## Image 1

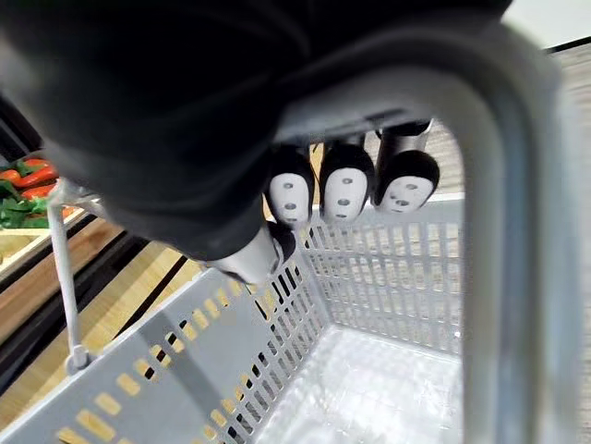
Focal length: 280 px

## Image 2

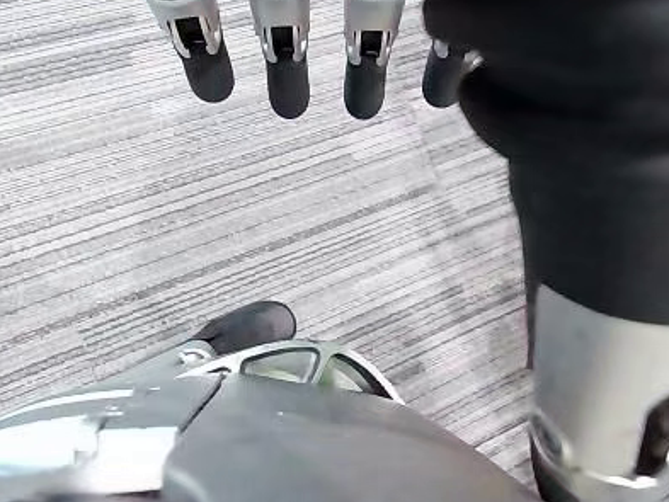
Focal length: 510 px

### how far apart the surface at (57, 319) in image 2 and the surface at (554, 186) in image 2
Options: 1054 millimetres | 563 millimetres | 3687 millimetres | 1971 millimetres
563 millimetres

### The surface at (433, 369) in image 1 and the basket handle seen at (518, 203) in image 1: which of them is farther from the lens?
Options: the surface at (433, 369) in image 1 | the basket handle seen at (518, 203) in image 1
the surface at (433, 369) in image 1

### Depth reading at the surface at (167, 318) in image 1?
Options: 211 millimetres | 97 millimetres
211 millimetres

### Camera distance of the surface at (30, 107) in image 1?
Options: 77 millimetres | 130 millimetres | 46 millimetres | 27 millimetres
46 millimetres

